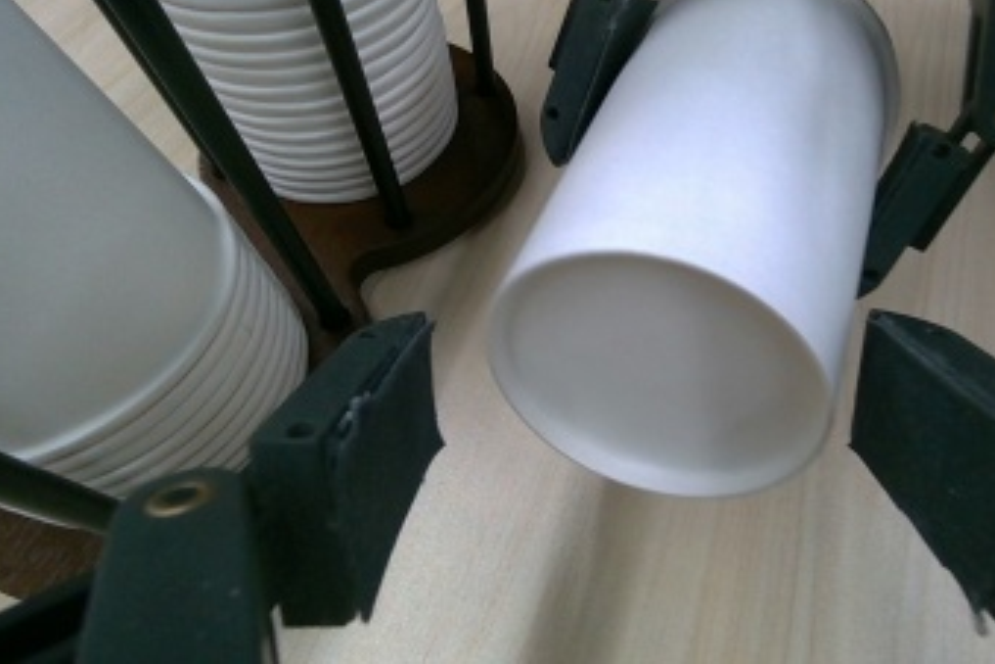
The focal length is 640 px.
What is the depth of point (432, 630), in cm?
14.6
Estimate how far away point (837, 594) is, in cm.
15.2
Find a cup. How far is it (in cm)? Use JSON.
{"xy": [673, 318], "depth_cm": 8.9}
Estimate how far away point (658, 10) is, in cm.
13.5
